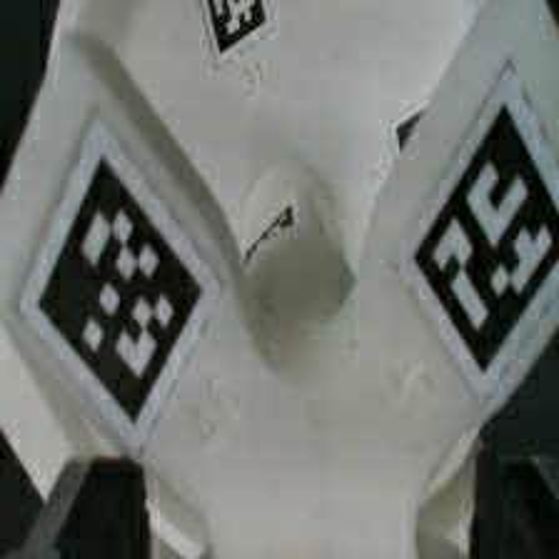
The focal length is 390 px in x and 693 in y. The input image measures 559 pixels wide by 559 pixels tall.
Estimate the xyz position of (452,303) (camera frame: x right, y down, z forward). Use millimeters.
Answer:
(29, 3, 69)

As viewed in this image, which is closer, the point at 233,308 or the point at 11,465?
the point at 233,308

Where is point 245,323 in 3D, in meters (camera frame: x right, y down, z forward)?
(-0.007, 0.005, 0.069)

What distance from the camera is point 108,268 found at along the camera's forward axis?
66 millimetres

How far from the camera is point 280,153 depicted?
170 mm

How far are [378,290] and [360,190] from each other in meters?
0.112

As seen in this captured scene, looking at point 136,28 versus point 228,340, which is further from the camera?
point 136,28

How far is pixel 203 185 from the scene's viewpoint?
0.069 metres

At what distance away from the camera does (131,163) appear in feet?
0.206

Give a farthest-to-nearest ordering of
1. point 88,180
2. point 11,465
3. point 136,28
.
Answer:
point 11,465 > point 136,28 > point 88,180

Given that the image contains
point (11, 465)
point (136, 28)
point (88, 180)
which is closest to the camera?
point (88, 180)

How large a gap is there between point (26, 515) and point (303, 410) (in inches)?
7.88

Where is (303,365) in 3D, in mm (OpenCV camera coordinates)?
(4, 10, 73)

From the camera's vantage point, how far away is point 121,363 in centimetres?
6.9

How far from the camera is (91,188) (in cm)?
6.3

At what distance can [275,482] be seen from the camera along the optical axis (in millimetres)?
74

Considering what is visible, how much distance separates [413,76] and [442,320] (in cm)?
11.3

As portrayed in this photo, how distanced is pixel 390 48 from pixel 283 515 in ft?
0.412

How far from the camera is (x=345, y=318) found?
69 millimetres

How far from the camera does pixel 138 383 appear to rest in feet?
0.230

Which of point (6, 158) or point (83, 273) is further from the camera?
point (6, 158)

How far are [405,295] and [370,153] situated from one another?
0.110 meters

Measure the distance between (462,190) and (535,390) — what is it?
0.586 ft
